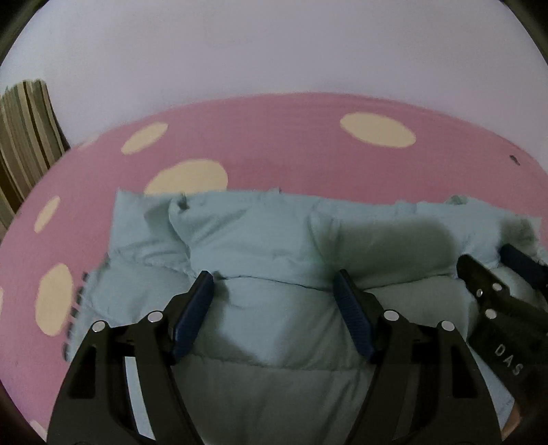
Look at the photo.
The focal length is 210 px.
Of the pale blue-green quilted puffer jacket at 260,246 and the plain pale wall at 274,51, the one farther from the camera is the plain pale wall.
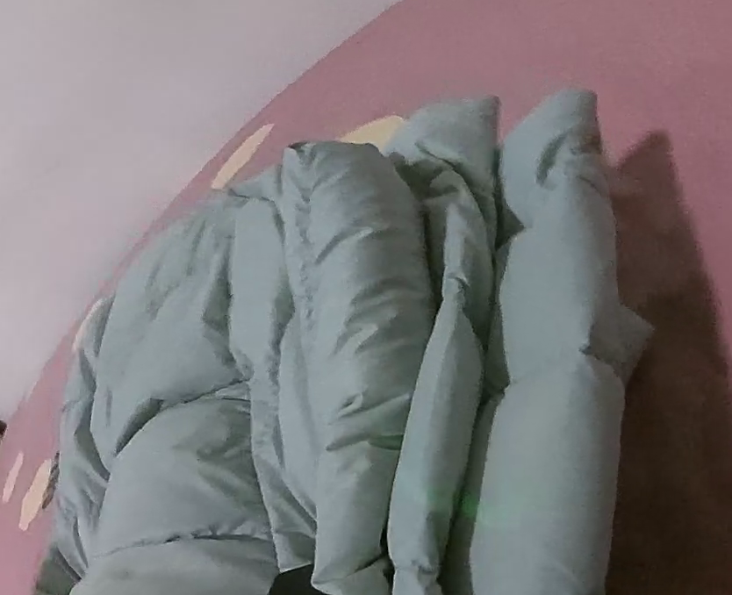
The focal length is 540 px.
Of the surface at 151,120 and the surface at 376,247, the one farther from the camera is the surface at 151,120.
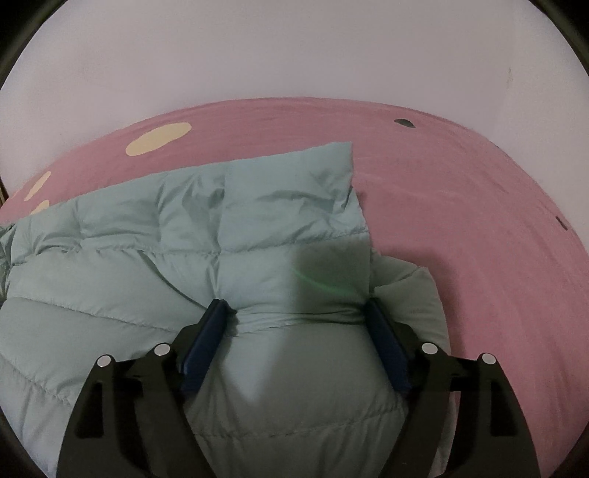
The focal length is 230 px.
Of the jacket at 257,220 and the sheet at 460,220, the one farther from the camera is the sheet.
